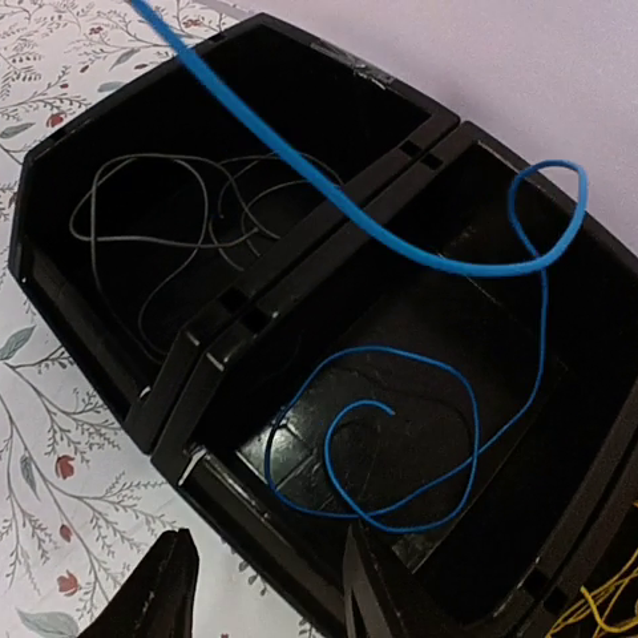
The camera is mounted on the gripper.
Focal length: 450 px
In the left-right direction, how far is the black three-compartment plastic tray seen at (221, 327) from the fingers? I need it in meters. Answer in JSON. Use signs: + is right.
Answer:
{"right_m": -0.012}
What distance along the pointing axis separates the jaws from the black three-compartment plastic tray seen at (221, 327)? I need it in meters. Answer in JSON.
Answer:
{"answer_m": 0.053}
